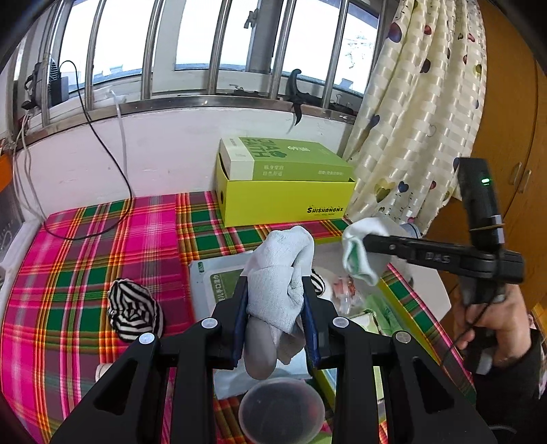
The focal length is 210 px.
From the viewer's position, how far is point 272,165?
33.3 cm

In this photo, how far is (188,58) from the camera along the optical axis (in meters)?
0.340

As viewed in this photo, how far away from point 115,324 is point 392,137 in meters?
0.640

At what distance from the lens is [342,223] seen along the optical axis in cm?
45.7

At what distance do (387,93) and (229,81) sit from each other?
1.227ft

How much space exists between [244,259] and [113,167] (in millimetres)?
372

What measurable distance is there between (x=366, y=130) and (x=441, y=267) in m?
0.435

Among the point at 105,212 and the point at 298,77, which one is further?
the point at 298,77

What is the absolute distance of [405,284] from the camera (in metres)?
0.329

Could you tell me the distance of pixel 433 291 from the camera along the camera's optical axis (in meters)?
0.455

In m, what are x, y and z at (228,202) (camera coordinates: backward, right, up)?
(-0.350, -0.075, 0.046)

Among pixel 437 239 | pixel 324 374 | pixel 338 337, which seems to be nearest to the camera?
pixel 338 337

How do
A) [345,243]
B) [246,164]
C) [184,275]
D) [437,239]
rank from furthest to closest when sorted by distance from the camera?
[437,239] → [246,164] → [184,275] → [345,243]

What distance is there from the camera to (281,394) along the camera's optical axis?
13.3 centimetres

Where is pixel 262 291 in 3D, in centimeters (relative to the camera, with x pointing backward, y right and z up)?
(-9.9, -0.5, -3.0)

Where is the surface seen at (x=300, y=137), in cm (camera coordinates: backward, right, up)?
(-48.0, 7.0, 22.5)

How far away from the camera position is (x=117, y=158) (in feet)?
1.127

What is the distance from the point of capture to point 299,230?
0.131 m

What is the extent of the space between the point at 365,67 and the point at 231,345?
0.800m

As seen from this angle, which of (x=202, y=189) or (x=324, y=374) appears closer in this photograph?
(x=324, y=374)

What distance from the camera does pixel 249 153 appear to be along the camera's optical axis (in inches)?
13.28

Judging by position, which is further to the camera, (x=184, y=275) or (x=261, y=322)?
(x=184, y=275)

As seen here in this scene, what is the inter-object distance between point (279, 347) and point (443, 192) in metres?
0.880
